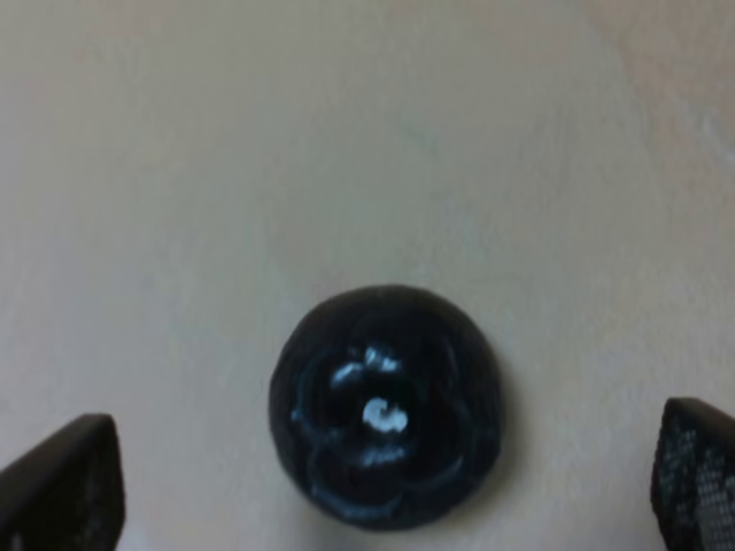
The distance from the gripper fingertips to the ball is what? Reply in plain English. Straight-line range from the fingertips to the ball: 3.2 centimetres.
